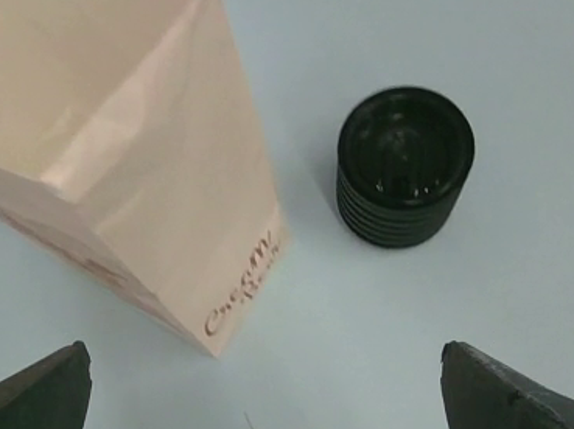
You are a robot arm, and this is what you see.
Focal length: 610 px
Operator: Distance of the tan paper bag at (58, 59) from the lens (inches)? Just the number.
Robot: 16.4
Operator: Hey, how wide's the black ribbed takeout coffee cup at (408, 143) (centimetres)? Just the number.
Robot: 8.8
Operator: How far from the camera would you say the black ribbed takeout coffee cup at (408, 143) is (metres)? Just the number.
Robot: 0.423
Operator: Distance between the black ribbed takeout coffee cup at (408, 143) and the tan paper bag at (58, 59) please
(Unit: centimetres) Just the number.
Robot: 24.9
